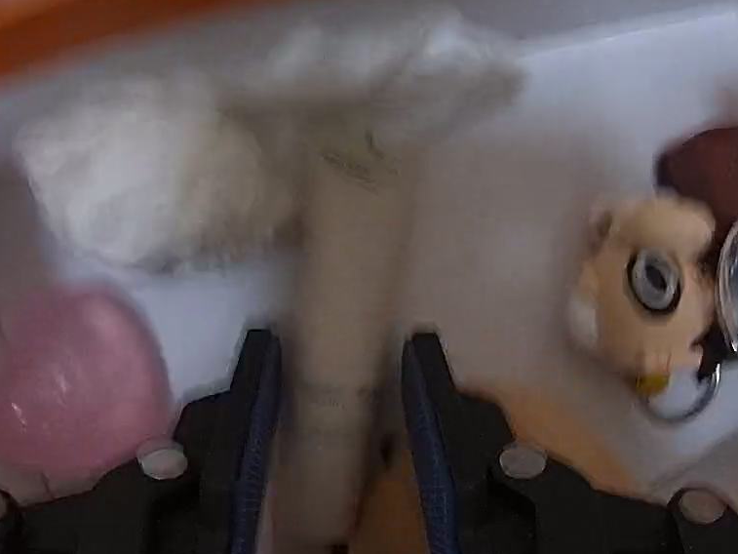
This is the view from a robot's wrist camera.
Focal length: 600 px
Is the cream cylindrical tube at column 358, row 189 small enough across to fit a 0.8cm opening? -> no
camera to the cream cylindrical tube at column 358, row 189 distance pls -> 11.8cm
